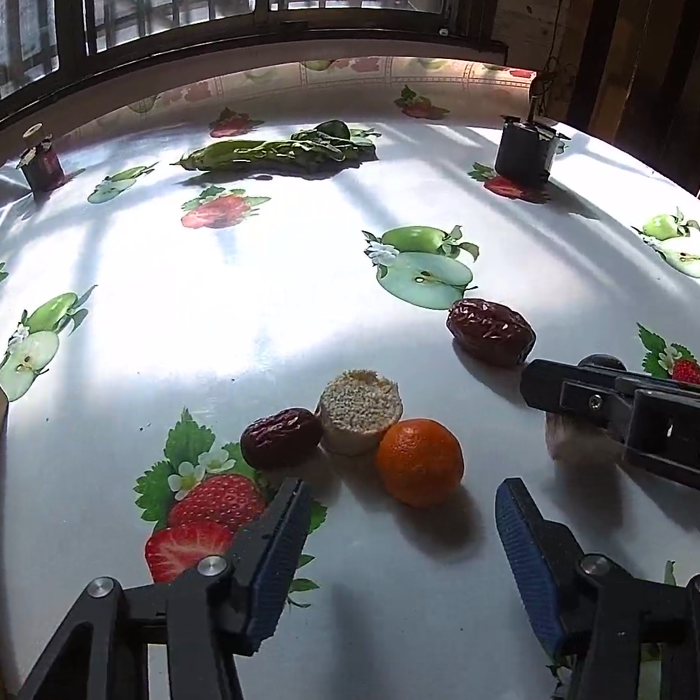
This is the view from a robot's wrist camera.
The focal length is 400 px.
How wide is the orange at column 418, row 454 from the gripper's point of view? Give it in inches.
Looks like 1.2 inches.
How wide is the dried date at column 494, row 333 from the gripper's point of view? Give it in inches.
Looks like 1.1 inches.
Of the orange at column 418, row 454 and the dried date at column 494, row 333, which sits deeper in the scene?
The dried date lies farther out.
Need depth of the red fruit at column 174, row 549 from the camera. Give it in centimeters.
It's 12.6 centimeters away.
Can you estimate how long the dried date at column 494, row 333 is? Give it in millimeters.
It's 43 millimeters long.
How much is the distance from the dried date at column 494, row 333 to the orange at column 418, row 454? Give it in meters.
Best guess: 0.076 meters.
